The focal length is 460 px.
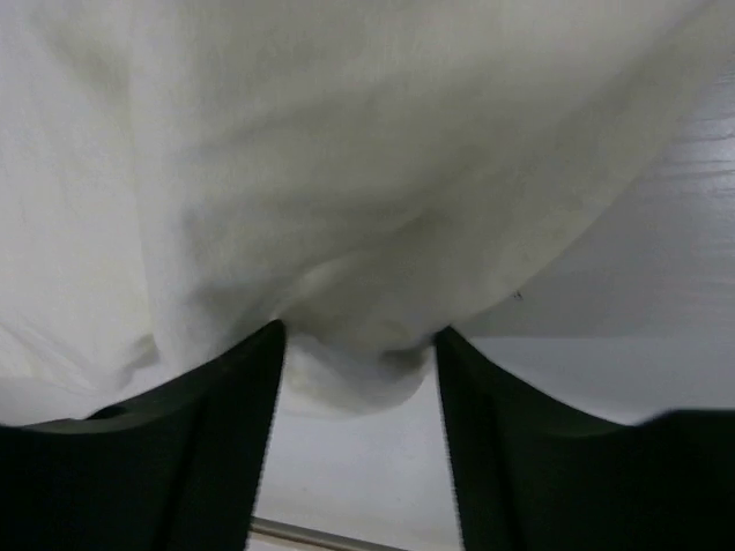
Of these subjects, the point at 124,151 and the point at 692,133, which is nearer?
the point at 692,133

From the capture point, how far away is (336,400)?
6.36 inches

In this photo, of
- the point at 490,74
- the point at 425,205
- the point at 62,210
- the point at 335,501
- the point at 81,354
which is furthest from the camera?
the point at 335,501

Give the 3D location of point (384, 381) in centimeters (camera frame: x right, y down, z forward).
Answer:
(0.6, 3.6, 15.4)

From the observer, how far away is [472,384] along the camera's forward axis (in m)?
0.094

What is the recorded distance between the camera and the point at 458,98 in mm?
95

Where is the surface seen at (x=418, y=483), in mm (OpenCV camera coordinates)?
(25, 99, 215)

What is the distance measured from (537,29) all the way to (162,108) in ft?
0.283

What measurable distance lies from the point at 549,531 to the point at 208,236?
4.18 inches

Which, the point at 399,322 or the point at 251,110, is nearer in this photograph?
the point at 251,110

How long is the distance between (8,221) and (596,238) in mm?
217

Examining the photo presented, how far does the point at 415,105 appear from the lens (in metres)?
0.098

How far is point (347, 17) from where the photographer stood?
0.300 ft

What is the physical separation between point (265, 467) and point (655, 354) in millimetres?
209

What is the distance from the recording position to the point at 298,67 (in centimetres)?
9.9

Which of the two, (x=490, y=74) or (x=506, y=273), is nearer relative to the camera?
(x=490, y=74)

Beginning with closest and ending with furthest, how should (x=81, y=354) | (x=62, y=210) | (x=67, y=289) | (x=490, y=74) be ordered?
(x=490, y=74)
(x=62, y=210)
(x=67, y=289)
(x=81, y=354)

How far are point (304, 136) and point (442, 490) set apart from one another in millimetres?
177

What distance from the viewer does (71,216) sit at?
0.166 meters

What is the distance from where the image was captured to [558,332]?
0.135m

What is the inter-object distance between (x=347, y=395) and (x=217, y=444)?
2.88 inches

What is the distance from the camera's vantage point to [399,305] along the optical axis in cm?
13.4

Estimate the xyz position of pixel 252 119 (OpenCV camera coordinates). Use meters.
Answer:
(-0.027, -0.037, 0.108)
